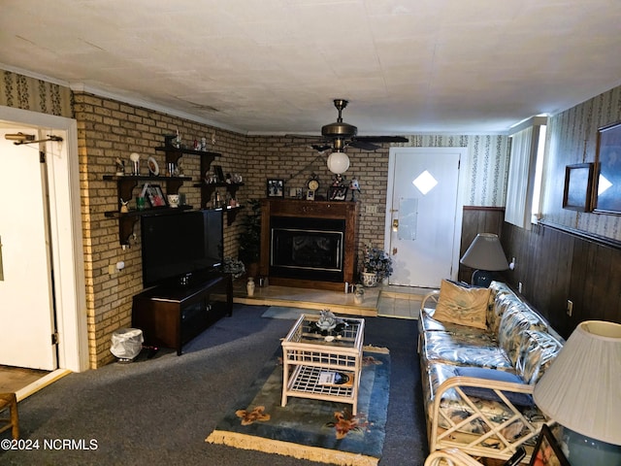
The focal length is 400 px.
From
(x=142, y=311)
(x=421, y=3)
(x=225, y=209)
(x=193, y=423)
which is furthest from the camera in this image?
(x=225, y=209)

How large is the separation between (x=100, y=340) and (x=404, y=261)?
13.7 feet

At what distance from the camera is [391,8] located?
1.63 metres

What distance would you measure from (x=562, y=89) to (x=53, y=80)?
3.85 metres

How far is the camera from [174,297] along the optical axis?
3848 mm

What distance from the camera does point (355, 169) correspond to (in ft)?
19.9

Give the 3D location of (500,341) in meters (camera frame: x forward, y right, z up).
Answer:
(3.30, 1.56, -0.89)

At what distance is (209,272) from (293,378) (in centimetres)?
214

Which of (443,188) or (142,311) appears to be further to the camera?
(443,188)

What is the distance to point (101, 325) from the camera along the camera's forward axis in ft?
11.6

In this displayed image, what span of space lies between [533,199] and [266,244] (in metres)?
3.51

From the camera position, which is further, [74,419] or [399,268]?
[399,268]

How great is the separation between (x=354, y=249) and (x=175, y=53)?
410 centimetres

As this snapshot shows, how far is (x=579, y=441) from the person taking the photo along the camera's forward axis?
148cm

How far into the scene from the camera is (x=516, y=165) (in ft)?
16.0

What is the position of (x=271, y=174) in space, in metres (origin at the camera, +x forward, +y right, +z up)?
(6.39, -0.63, 0.93)

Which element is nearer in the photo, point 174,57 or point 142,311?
point 174,57

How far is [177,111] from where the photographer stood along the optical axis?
4.37 meters

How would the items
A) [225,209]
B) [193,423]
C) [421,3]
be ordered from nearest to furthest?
1. [421,3]
2. [193,423]
3. [225,209]

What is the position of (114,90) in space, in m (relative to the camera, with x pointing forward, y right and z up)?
(3.38, -1.65, 1.19)

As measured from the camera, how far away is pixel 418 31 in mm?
1880

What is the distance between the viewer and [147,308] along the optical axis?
384 cm

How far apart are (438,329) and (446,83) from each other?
2.06 m
